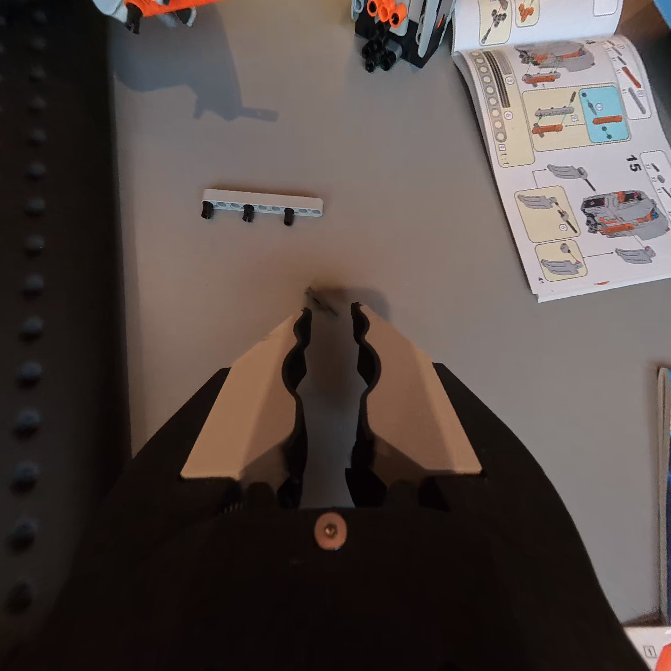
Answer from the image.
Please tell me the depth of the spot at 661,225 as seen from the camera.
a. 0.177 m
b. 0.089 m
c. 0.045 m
a
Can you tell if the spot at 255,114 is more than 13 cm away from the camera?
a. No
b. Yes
b
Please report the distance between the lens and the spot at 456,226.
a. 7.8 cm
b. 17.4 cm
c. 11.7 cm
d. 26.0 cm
b
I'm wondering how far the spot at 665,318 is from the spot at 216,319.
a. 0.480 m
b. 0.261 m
b
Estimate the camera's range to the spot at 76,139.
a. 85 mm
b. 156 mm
b
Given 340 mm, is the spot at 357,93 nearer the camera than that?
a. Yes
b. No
a
